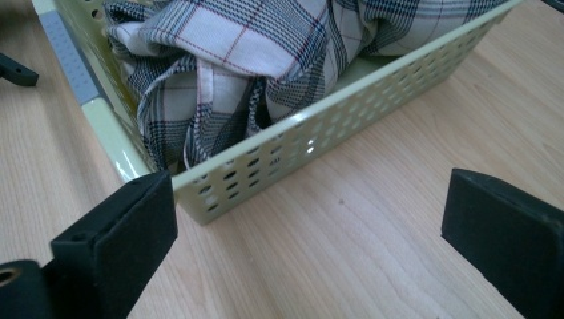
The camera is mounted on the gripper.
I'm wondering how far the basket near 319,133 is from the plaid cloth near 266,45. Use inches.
2.5 inches or so.
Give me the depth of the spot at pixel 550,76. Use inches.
Around 11.2 inches.
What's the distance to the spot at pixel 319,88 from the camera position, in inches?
I'd estimate 7.2 inches.
